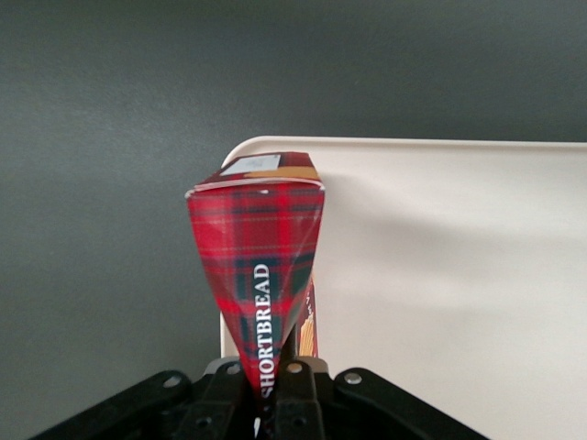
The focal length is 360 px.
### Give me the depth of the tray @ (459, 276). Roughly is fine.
268 millimeters.

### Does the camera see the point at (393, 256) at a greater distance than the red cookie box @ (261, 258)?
Yes.

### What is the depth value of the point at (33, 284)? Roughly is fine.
268 millimeters.

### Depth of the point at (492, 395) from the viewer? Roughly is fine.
283 millimeters.

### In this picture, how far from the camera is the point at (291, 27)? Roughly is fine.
243 millimeters.

